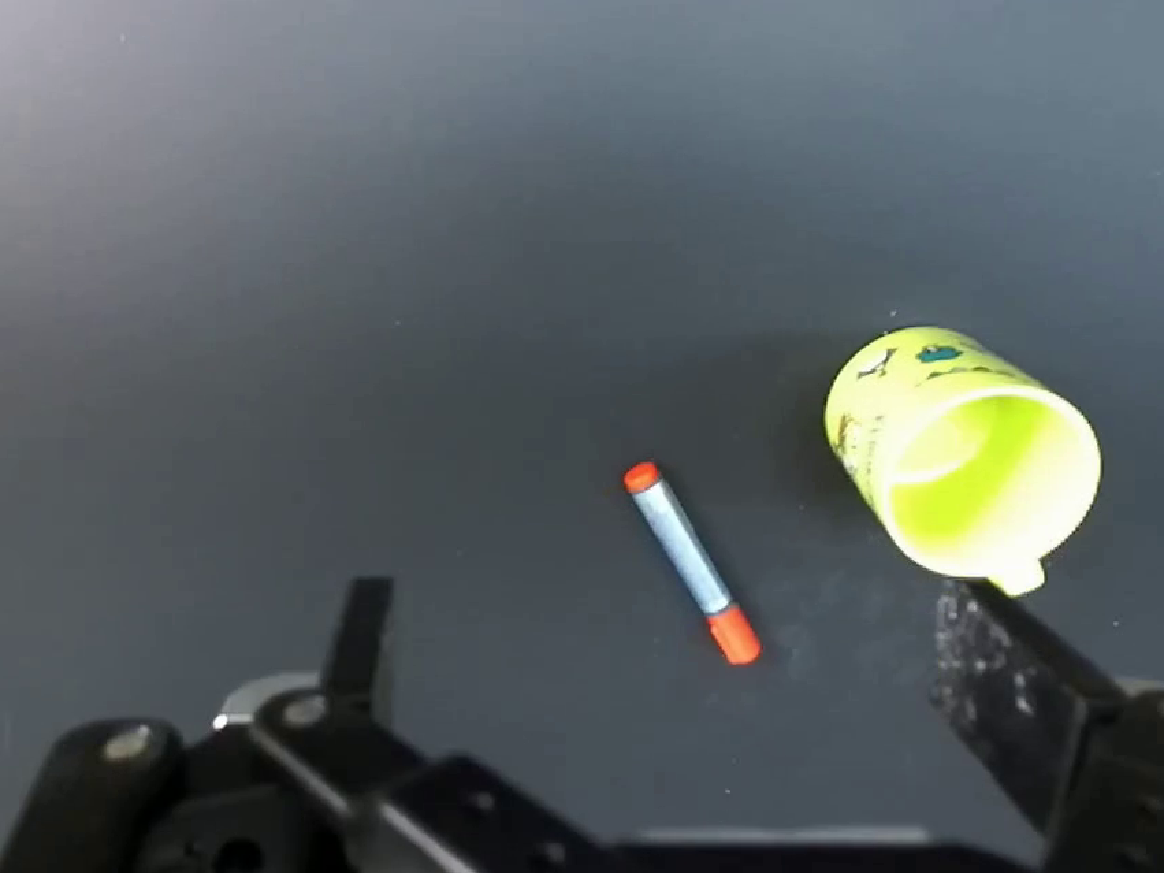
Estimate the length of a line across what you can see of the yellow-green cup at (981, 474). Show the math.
Real size ≈ 12.1 cm
Endpoints: (836, 380), (1072, 533)
Size in pixels = √((1072 − 836)² + (533 − 380)²) = 281 px
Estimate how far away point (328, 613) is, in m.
0.567
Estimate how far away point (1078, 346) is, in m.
0.485
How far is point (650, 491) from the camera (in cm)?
50.8
